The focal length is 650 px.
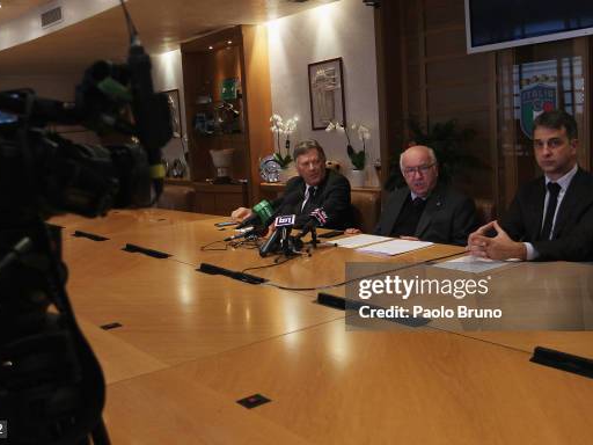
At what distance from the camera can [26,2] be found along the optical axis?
235 inches

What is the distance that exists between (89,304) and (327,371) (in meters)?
1.09

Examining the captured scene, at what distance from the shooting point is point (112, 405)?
1.38 meters

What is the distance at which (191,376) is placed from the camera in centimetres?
152

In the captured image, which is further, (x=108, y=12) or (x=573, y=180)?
(x=108, y=12)

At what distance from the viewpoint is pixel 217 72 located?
7294 mm

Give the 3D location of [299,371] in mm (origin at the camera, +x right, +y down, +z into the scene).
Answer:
(7, 341, 1499)

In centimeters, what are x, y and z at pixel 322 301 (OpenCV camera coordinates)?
(8, 25, 208)

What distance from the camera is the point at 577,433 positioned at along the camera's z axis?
113 cm

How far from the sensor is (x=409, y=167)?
321cm

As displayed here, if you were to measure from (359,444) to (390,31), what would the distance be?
14.4ft

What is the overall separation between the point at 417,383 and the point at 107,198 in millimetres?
898

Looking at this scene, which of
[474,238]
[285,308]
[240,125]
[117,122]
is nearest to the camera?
[117,122]

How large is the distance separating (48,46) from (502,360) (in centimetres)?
652

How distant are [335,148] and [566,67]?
6.99 ft

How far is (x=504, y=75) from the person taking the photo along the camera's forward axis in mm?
4515

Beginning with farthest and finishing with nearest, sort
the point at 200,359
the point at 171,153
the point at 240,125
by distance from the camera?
the point at 171,153 → the point at 240,125 → the point at 200,359

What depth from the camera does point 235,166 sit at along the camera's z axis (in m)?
7.13

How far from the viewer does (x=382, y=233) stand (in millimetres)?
3431

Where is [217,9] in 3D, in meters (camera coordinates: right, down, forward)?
(-0.65, -1.75, 5.35)

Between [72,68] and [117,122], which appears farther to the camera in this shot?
[72,68]

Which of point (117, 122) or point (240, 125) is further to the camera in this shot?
point (240, 125)

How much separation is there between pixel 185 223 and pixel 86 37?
319 cm
